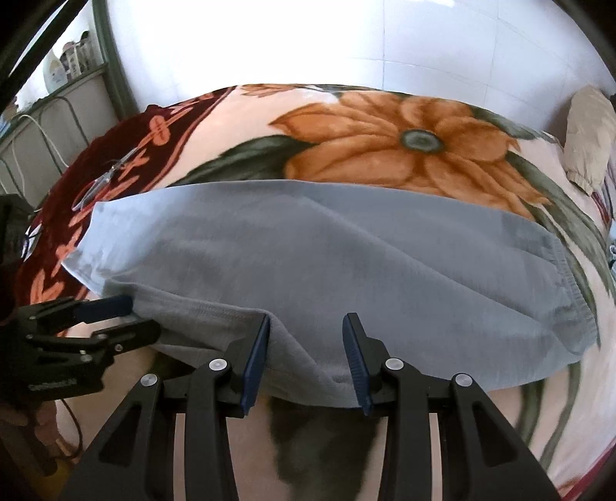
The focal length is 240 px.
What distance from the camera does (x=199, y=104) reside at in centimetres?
46.0

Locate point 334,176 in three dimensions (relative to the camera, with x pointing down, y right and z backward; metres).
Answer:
(-0.102, 0.032, -0.281)

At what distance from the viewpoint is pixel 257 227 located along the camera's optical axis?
208 millimetres

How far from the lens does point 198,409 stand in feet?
0.17

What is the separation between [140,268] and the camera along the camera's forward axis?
197 millimetres

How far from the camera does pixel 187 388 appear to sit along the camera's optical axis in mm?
67

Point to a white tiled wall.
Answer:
[384, 39]

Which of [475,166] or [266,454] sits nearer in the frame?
[266,454]

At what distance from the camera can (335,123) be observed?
0.36 m

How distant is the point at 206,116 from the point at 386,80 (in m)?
0.48

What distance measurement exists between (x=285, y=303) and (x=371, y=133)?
0.32 metres

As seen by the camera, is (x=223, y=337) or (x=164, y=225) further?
(x=164, y=225)

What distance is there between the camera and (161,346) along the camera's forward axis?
0.14 metres

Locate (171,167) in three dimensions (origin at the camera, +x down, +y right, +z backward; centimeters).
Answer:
(-15.5, -23.5, -33.7)

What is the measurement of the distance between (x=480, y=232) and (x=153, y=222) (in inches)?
13.55

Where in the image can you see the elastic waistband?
[569, 285]

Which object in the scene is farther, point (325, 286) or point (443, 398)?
point (325, 286)

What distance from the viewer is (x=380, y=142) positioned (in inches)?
12.86

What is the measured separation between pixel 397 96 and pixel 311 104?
184 millimetres
